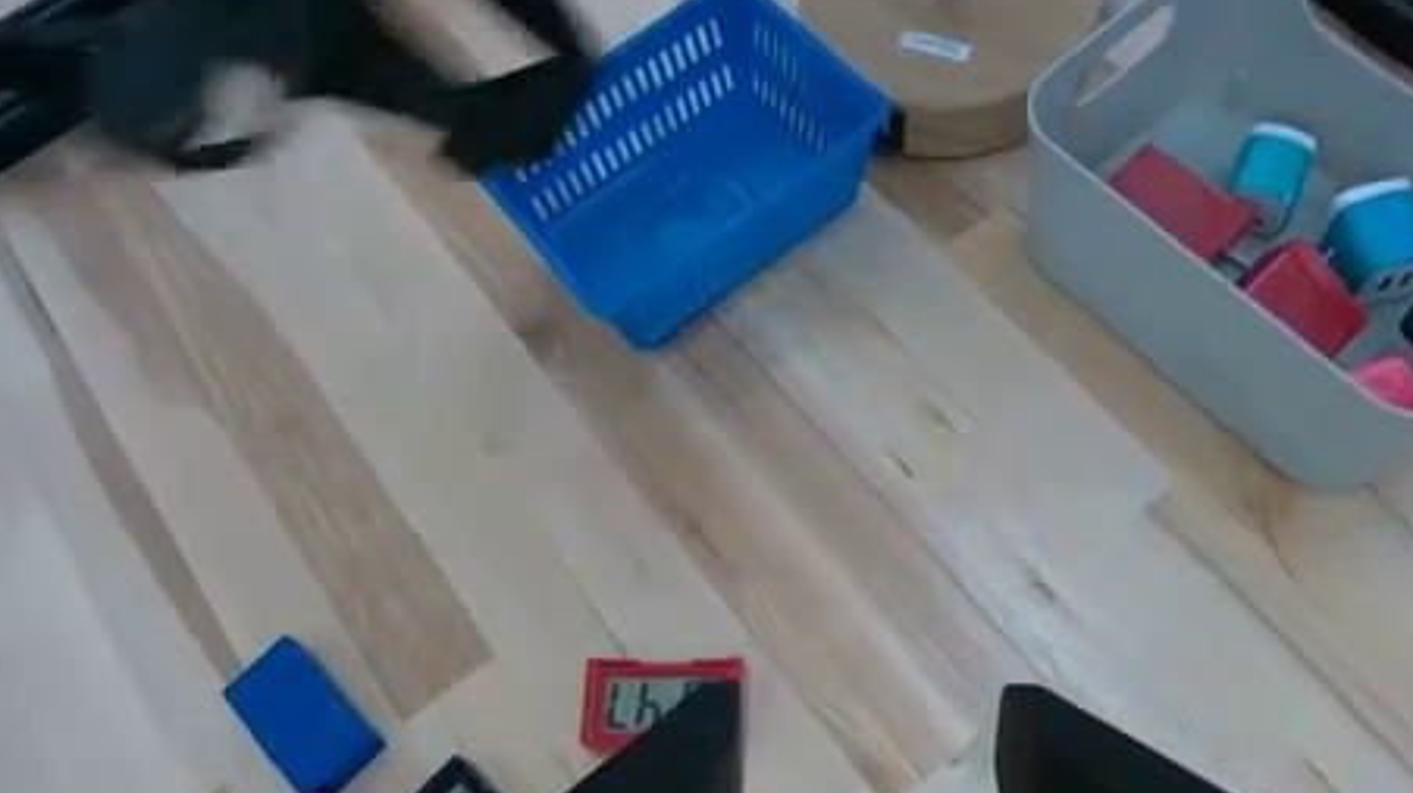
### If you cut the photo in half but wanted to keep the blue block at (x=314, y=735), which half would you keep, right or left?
left

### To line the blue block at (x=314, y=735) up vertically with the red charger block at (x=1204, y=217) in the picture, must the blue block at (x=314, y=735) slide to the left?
no

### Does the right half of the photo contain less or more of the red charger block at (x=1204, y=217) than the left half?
more

